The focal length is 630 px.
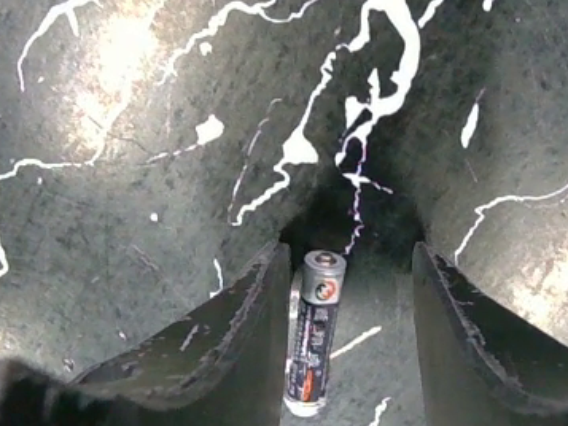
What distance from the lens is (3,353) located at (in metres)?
0.173

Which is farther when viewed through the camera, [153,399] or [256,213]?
[256,213]

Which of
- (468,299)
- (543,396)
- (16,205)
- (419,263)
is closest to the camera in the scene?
(543,396)

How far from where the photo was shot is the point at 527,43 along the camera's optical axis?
0.129 meters

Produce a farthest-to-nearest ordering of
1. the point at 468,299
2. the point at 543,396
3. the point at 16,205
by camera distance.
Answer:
the point at 16,205 > the point at 468,299 > the point at 543,396

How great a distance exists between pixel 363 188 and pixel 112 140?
59 millimetres

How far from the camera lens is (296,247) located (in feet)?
0.502

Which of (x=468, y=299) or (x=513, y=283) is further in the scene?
(x=513, y=283)

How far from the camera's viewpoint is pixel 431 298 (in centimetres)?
11.1

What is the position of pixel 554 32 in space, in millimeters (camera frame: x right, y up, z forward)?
(59, 39, 128)

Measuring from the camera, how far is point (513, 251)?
14.7 cm

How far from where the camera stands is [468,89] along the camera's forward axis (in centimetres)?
13.4

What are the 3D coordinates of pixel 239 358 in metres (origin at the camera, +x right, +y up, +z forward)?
(-0.006, -0.020, 0.087)

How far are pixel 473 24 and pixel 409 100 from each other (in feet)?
0.071

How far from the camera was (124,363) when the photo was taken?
84mm

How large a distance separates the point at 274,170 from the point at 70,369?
7.8 cm

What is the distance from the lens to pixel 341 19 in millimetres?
132

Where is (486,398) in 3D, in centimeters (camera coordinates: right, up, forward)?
(2.2, -2.0, 6.6)

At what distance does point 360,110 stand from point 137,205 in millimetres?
58

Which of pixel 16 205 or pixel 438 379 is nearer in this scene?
pixel 438 379

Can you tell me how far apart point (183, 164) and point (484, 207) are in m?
0.071

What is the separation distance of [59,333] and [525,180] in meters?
0.123

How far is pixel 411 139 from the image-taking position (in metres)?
0.140
